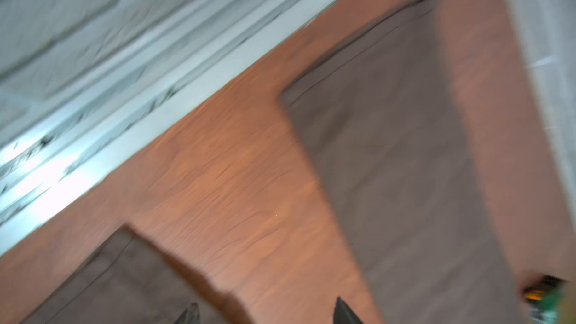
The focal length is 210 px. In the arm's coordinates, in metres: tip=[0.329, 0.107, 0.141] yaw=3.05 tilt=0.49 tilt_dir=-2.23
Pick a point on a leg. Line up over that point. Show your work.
Leg: pixel (396, 177)
Going straight down, the gripper lands at: (231, 236)
Gap right in the image ≈ 0.206 m
Gap up in the image ≈ 0.055 m
Image right, in the arm's axes = (cos(yaw), sin(yaw)) = (cos(3.05), sin(3.05)) = (-0.996, 0.091)
Image up, in the arm's axes = (-sin(yaw), cos(yaw)) = (-0.091, -0.996)
Move = gap right · image right + gap up · image up = 0.206 · (-0.996, 0.091) + 0.055 · (-0.091, -0.996) = (-0.210, -0.036) m
Goal = tip + move = (0.329, 0.107) + (-0.210, -0.036) = (0.119, 0.071) m
Length of the move = √((-0.210)² + (-0.036)²) = 0.213 m
Already lined up (within 0.02 m)? 0.213 ≥ 0.02, so no
